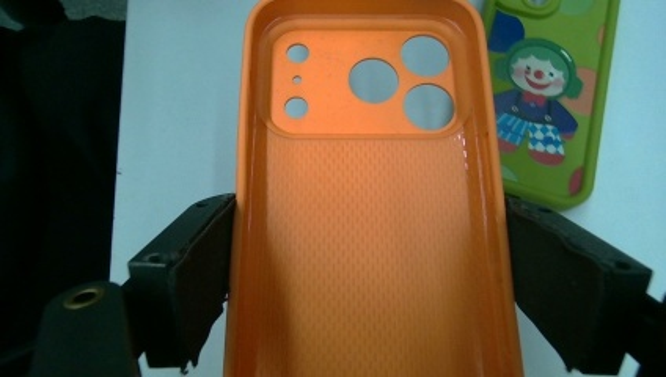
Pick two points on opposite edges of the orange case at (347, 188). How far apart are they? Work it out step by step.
Actual span ≈ 6.5 cm
Edges: (237, 188), (500, 188)
Span in the image = 500 - 237 = 263 px
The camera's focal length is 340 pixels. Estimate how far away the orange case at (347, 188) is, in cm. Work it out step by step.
Depth = focal length * actual span / span in the image = 340 * 6.5 / 263 = 8.4 cm
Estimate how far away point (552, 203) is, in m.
0.169
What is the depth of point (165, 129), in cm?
19.1
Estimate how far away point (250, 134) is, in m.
0.090
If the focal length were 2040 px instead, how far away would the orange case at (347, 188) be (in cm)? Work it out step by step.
Depth = focal length * actual span / span in the image = 2040 * 6.5 / 263 = 50.4 cm
